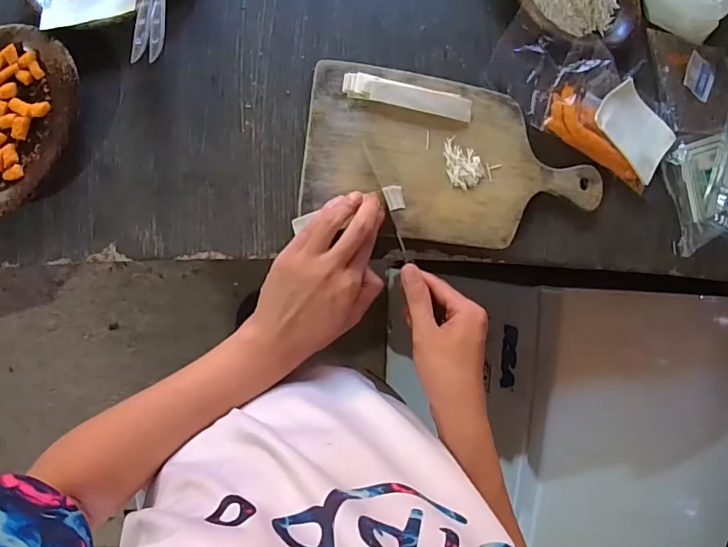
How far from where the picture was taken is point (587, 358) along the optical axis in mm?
658

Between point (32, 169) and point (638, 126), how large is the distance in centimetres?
64.0

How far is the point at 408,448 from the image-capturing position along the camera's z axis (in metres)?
0.382

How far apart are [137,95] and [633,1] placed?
57.6 centimetres

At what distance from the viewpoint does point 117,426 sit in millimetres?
371

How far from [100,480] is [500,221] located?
0.431 m

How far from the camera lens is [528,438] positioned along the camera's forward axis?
2.286ft

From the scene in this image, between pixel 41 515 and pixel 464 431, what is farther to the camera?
pixel 464 431

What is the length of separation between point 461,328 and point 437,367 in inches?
1.50

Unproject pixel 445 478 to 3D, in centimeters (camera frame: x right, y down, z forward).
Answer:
(6.2, 15.1, 36.3)

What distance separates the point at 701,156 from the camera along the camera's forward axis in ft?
1.848

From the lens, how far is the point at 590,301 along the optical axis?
647 millimetres

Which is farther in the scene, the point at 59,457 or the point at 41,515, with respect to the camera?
the point at 59,457

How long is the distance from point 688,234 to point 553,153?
227 mm

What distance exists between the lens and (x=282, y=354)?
1.421ft

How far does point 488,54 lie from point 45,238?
47.6 cm

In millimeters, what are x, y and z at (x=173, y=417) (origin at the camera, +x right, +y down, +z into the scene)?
(-155, 114, 389)

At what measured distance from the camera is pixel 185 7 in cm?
43.7

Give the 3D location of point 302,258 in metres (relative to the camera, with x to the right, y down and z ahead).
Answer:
(-0.051, -0.013, 0.428)

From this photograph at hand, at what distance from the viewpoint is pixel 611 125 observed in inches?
20.72
